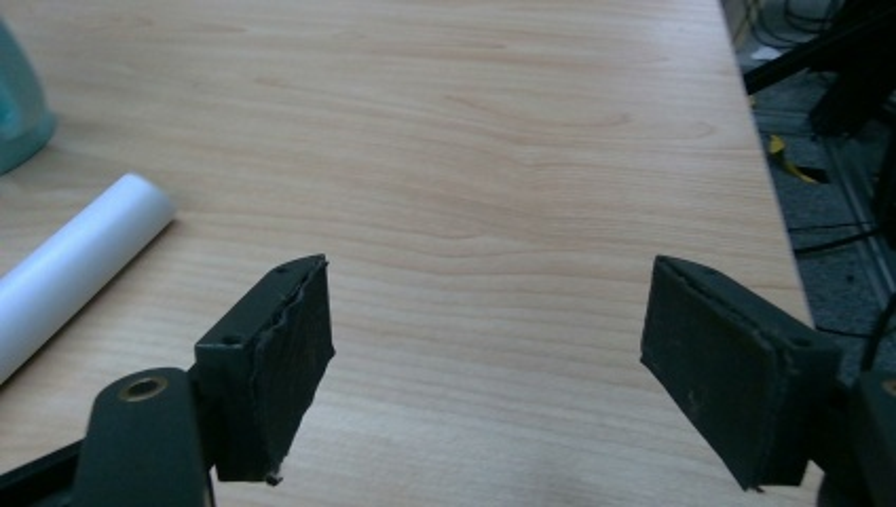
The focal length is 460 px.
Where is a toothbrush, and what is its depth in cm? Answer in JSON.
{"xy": [75, 267], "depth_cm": 17.3}
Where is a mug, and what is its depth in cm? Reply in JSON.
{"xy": [24, 100], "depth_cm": 20.9}
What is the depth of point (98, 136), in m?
0.25
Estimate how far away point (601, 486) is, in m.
0.14
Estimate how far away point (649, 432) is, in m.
0.15
